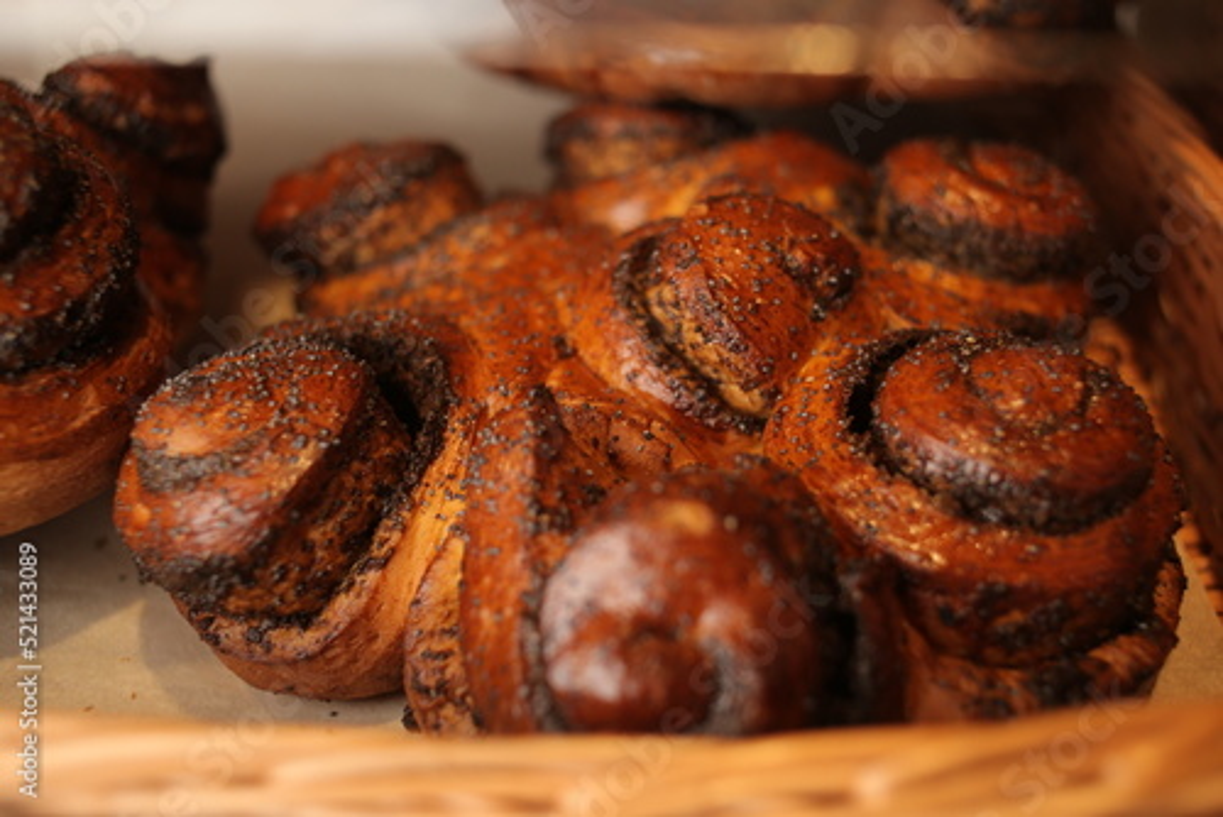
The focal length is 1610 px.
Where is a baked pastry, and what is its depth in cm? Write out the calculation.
Position in the image: (651, 431)
Opposite edges: (130, 453), (1158, 446)
Size in pixels = √((1158 - 130)² + (453 - 446)²) = 1028 px
Physical size ≈ 23.0 cm
Depth = focal length × physical size / size in pixels = 1610 × 23.0 / 1028 = 36.0 cm
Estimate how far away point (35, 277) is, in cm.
37.6
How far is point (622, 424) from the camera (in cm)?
37.3
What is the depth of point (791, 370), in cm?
38.5
